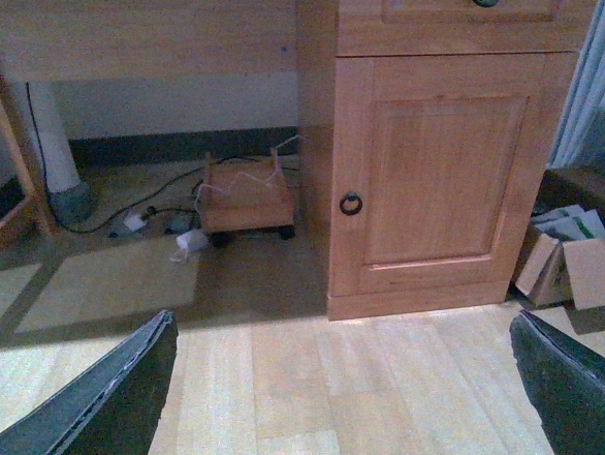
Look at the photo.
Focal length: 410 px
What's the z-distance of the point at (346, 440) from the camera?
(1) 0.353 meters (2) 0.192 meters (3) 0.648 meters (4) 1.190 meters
3
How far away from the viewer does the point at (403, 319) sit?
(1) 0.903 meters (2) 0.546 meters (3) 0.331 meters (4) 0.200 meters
1
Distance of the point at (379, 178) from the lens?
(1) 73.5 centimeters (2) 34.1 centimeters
1
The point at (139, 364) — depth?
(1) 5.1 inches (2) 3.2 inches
2
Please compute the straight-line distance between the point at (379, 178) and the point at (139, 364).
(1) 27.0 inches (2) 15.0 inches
1
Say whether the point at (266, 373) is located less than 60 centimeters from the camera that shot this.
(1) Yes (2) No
2
